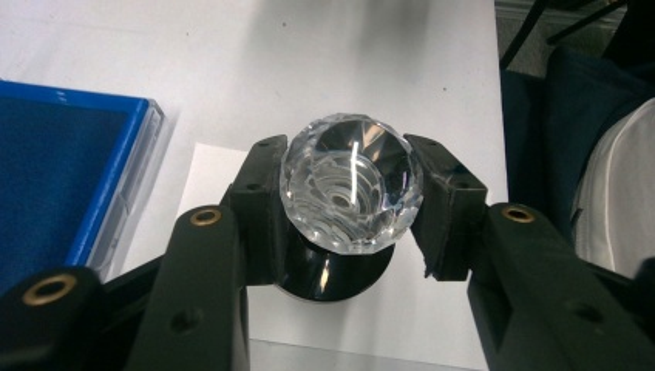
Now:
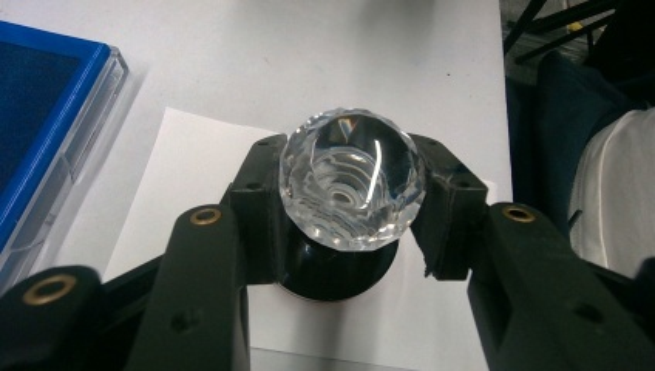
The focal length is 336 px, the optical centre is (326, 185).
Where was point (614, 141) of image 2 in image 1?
[624, 136]
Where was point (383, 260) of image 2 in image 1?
[382, 262]
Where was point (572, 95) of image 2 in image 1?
[581, 90]
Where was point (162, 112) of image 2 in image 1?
[193, 147]
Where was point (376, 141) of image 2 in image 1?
moved
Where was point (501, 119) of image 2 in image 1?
[495, 128]
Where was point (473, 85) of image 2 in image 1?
[468, 98]
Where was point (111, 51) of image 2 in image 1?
[150, 103]
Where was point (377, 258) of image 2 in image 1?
[376, 260]
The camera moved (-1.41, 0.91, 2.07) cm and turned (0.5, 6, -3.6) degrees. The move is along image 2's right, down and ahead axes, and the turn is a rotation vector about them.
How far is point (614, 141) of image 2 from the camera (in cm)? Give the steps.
In image 1: (624, 136)
Lens distortion: small
Corrected for the turn = (624, 136) rotated by (-0.5, -6, 3.6) degrees = (568, 159)
Disparity in x = 568 - 614 = -46 px
Pixels from centre = 568 - 326 = 242 px
Depth = (focal length * move right - pixels from centre * move ahead) / disparity = (336 * (-1.41) - 242 * 2.07) / (-46) = (-473.76 - 500.94) / (-46) = -974.7 / (-46) = 21.2 cm
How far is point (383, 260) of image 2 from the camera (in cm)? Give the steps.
In image 1: (382, 262)
Lens distortion: small
Corrected for the turn = (382, 262) rotated by (-0.5, -6, 3.6) degrees = (341, 266)
Disparity in x = 341 - 383 = -42 px
Pixels from centre = 341 - 326 = 15 px
Depth = (focal length * move right - pixels from centre * move ahead) / disparity = (336 * (-1.41) - 15 * 2.07) / (-42) = (-473.76 - 31.05) / (-42) = -504.81 / (-42) = 12.0 cm
